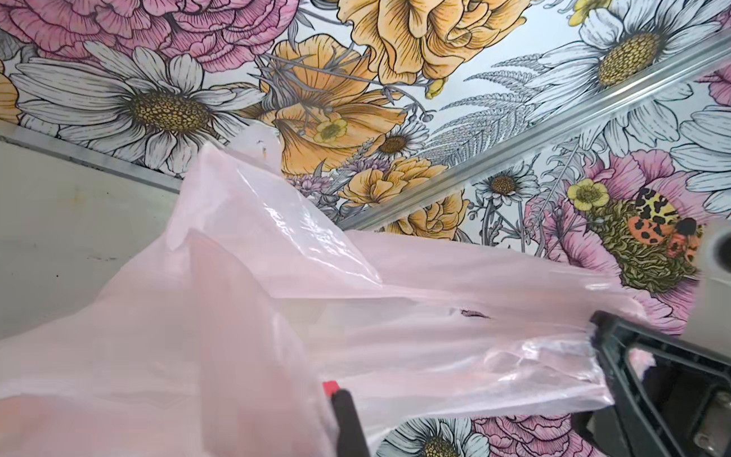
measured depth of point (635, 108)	73.9 centimeters.
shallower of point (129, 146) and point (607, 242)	Point (129, 146).
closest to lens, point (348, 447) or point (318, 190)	Point (348, 447).
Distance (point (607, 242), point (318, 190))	55.6 centimeters.
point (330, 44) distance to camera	48.4 centimeters.
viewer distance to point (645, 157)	71.8 centimeters.
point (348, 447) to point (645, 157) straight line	83.0 centimeters.
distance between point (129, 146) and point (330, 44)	34.6 centimeters.
